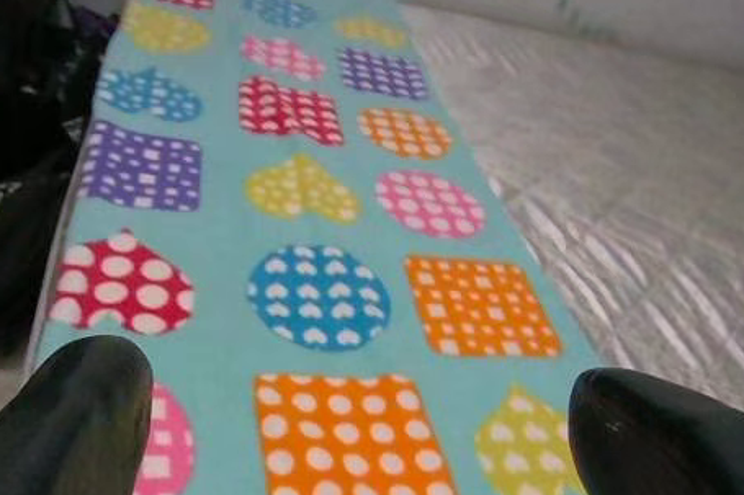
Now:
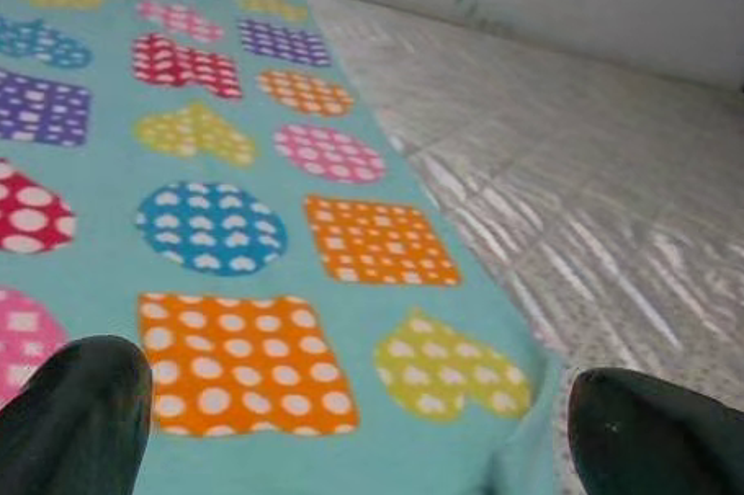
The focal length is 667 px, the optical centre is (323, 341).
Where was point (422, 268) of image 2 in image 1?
[523, 337]
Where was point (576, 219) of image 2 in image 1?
[682, 270]
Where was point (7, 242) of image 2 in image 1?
[135, 322]
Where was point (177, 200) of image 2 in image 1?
[285, 267]
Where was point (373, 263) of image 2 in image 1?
[474, 333]
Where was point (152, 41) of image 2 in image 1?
[257, 85]
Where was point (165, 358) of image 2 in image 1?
[281, 447]
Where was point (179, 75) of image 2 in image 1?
[283, 123]
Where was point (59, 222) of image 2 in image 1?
[179, 298]
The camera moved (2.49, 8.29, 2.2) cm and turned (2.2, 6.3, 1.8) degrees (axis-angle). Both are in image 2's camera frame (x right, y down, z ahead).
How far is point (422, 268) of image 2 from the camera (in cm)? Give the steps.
In image 1: (523, 337)
Lens distortion: small
Without the rotation = (523, 337) rotated by (-2.2, -6.3, -1.8) degrees = (446, 357)
Disparity in y = 357 - 268 = 89 px
Pixels from centre = 357 - 341 = 16 px
Depth = (focal length * move down - pixels from centre * move ahead) / disparity = (667 * 8.29 - 16 * 2.2) / 89 = (5529.43 - 35.2) / 89 = 5494.23 / 89 = 61.7 cm
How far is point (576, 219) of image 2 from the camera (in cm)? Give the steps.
In image 1: (682, 270)
Lens distortion: small
Without the rotation = (682, 270) rotated by (-2.2, -6.3, -1.8) degrees = (589, 289)
Disparity in y = 289 - 219 = 70 px
Pixels from centre = 289 - 341 = -52 px
Depth = (focal length * move down - pixels from centre * move ahead) / disparity = (667 * 8.29 - (-52) * 2.2) / 70 = (5529.43 - (-114.4)) / 70 = 5643.83 / 70 = 80.6 cm
